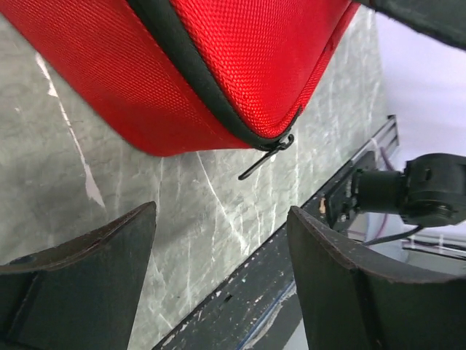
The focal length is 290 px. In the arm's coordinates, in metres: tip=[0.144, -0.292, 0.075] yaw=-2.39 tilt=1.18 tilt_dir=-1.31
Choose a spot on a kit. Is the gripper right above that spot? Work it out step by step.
Kit: at (240, 58)
Where the gripper would land: (153, 206)
Gap right in the image: about -0.032 m (as if seen from straight overhead; perspective puts the point's pixel right of the landing spot)
Gap up in the image: about 0.058 m
Image right, in the arm's axes = (cos(yaw), sin(yaw)) = (cos(-2.39), sin(-2.39)) = (-0.731, -0.683)
Image up, in the arm's axes = (-sin(yaw), cos(yaw)) = (0.683, -0.731)
Move = gap right * image right + gap up * image up = -0.032 * (-0.731, -0.683) + 0.058 * (0.683, -0.731) = (0.063, -0.021) m
New position = tip + move = (0.144, -0.292) + (0.063, -0.021) = (0.207, -0.313) m
Distance to move = sqrt(0.063^2 + (-0.021)^2) = 0.066 m
Lined up (within 0.02 m)? 0.066 >= 0.02, so no
